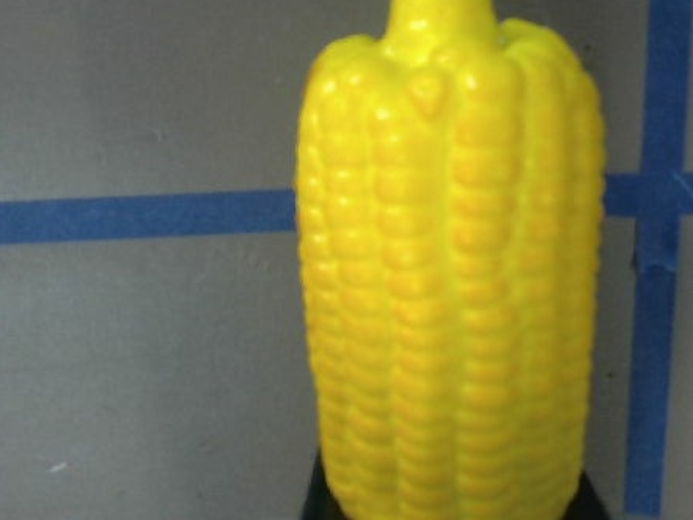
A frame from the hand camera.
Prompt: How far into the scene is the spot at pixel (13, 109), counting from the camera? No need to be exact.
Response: 16 cm, roughly.

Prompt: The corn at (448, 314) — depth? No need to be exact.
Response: The camera is 10 cm from the corn at (448, 314).

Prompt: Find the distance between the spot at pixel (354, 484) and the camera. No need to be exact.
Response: Approximately 12 cm.

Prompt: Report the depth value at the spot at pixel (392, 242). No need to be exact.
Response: Around 10 cm.

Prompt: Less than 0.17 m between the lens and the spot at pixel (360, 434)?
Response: Yes

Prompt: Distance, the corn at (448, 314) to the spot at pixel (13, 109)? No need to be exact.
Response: My estimate is 12 cm.

